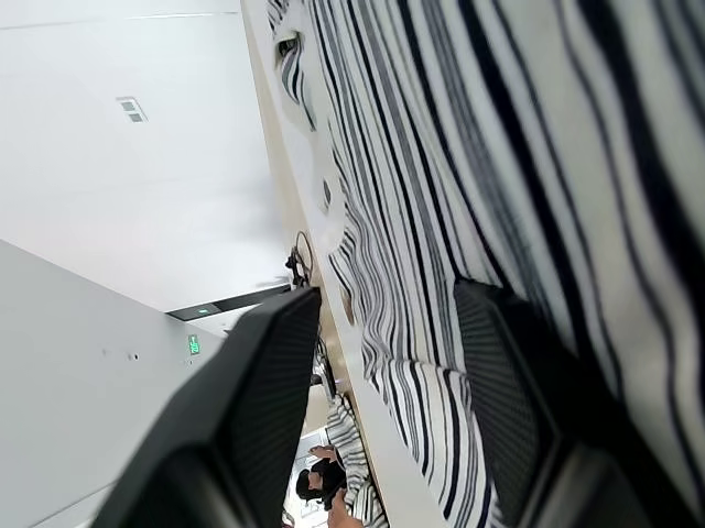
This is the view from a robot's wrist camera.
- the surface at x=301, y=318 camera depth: 8.1 cm.
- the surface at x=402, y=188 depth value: 12.4 cm.
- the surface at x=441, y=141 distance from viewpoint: 9.3 cm.
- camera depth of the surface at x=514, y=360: 6.3 cm.
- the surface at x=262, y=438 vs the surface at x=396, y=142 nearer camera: The surface at x=262, y=438.
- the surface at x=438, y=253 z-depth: 11.2 cm.
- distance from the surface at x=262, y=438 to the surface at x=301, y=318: 2.8 cm.
